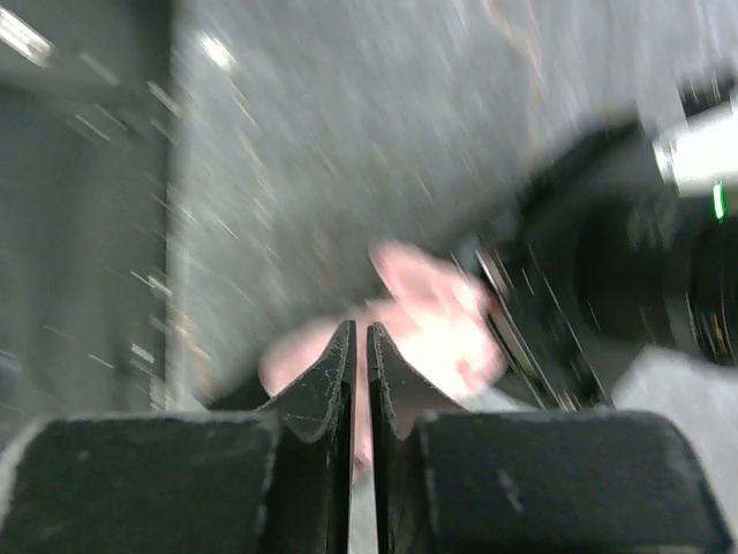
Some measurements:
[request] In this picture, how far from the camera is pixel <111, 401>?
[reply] 197 millimeters
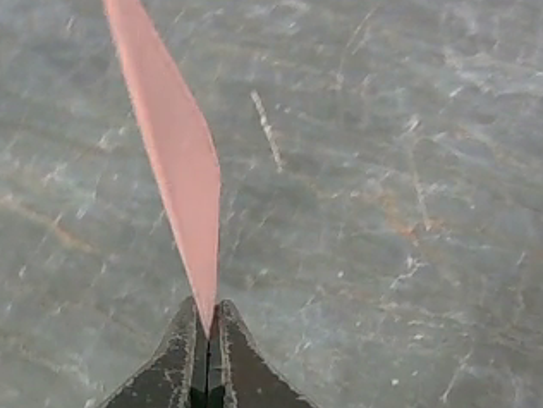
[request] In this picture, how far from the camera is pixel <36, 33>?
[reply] 468 millimeters
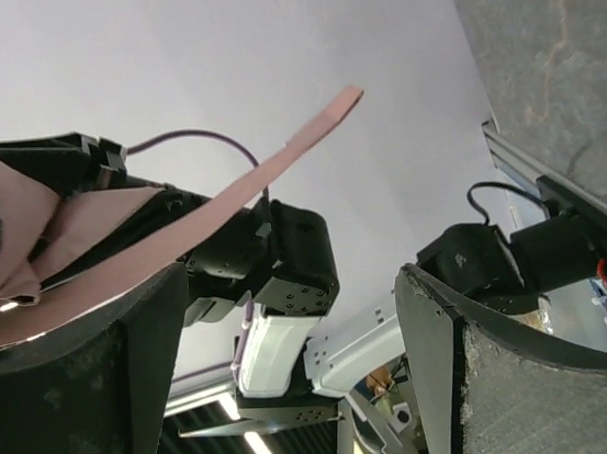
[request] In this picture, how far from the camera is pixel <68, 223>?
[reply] 202 millimeters
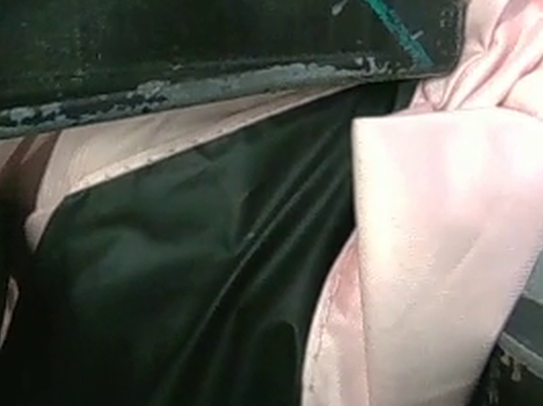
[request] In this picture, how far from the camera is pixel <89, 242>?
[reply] 126 millimeters
